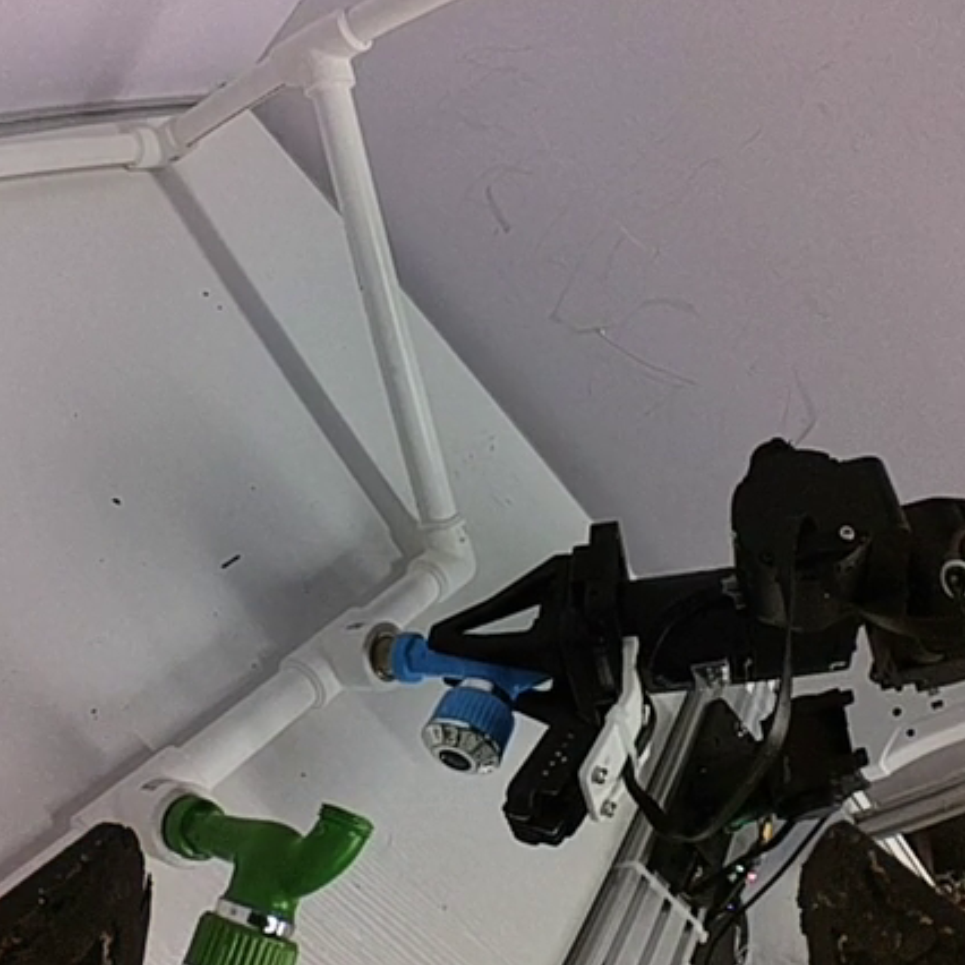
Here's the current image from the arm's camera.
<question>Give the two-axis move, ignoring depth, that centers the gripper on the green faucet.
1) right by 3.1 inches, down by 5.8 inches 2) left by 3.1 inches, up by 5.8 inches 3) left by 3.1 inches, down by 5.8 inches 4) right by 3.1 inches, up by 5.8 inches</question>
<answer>3</answer>
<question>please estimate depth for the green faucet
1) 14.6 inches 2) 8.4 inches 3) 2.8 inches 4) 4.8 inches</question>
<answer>2</answer>
